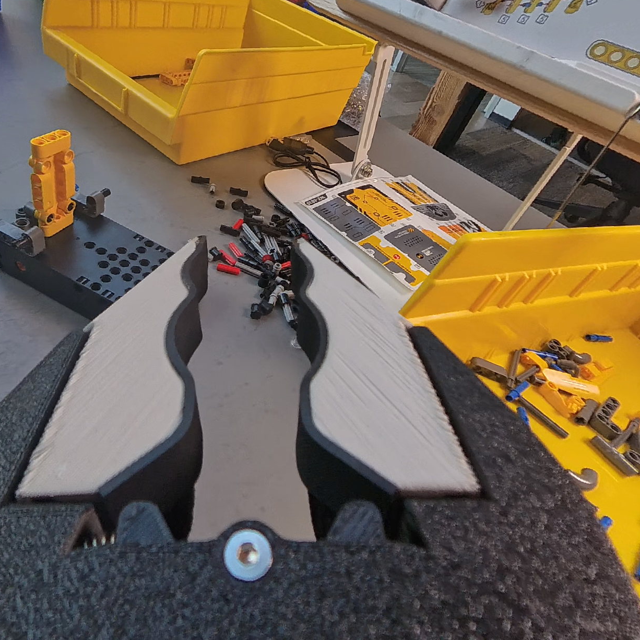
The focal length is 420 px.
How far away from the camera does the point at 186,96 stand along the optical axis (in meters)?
0.297

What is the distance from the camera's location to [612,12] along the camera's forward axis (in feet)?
0.745

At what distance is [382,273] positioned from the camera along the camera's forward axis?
1.113ft

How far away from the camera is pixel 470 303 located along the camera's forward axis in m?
0.253

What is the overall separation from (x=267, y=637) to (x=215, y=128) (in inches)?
14.99

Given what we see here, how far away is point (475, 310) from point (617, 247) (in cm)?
10.4

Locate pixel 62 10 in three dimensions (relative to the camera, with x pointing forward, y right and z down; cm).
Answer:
(34.8, -25.0, -30.3)

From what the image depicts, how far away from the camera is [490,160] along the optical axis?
2.854 metres

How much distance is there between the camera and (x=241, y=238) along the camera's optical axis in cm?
30.9

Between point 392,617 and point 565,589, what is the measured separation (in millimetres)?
24

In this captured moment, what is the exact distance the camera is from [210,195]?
13.42 inches

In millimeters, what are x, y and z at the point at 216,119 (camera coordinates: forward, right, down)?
(347, -93, -179)

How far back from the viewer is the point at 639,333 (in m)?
0.405

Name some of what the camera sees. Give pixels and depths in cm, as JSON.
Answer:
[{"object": "stand", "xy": [504, 60], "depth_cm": 23.6}, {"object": "sticker sheet", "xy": [380, 223], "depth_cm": 37.6}, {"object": "yellow block assembly", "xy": [51, 182], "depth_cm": 19.7}]

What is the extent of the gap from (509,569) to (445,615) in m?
0.014
